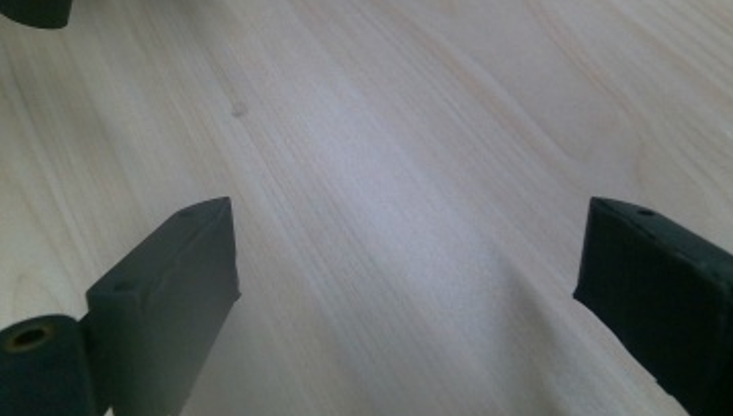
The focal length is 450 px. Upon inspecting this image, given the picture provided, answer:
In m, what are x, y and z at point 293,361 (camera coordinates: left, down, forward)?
(0.020, 0.041, 0.121)

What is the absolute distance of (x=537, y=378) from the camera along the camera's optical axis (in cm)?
11.6

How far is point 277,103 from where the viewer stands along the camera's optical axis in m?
0.15

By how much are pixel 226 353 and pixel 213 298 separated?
48 millimetres

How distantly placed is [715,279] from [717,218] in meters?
0.09

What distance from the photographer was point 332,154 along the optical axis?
0.478 feet

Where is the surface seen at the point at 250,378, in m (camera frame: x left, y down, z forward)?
(0.031, 0.045, 0.120)

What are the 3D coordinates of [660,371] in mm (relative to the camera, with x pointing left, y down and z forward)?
(-49, 27, 75)

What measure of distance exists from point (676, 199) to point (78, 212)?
7.35 inches

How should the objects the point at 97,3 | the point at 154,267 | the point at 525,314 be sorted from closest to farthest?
the point at 154,267 → the point at 525,314 → the point at 97,3

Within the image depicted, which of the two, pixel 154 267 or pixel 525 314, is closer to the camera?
pixel 154 267

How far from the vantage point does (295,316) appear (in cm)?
12.6

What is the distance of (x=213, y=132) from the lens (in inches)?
5.97

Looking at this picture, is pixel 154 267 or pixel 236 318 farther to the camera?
pixel 236 318

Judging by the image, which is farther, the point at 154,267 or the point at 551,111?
the point at 551,111

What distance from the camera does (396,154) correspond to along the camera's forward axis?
14.5 cm

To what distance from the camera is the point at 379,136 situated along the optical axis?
0.484ft

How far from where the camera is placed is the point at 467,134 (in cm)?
14.6

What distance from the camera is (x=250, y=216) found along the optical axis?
139 mm

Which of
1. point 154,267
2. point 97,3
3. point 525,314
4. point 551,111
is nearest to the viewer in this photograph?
point 154,267

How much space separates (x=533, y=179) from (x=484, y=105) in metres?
0.03

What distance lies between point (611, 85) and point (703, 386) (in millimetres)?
115

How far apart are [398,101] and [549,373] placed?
0.10 metres
